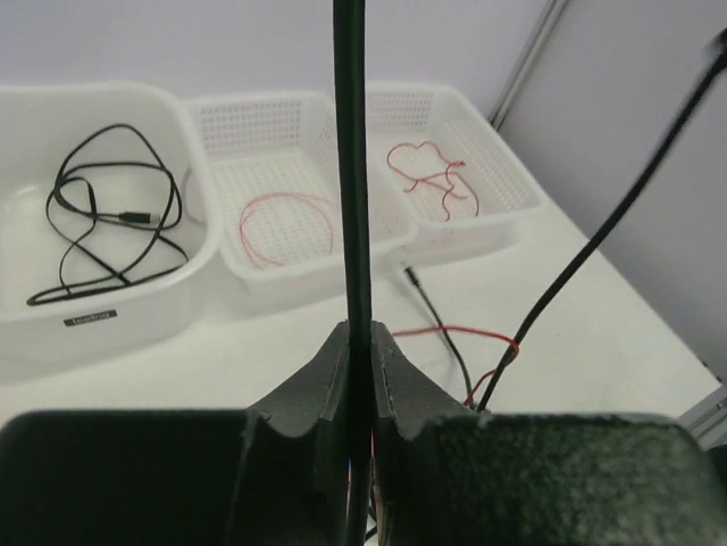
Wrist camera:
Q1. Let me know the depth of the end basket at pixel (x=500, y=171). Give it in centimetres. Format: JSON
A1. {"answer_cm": 78.9}

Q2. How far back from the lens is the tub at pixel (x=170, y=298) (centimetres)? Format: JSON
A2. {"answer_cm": 47.0}

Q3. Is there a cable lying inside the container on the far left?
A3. Yes, a cable is coiled loosely inside it.

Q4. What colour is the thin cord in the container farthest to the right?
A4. The cord is red.

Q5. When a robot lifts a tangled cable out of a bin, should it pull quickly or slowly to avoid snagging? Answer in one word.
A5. Slowly

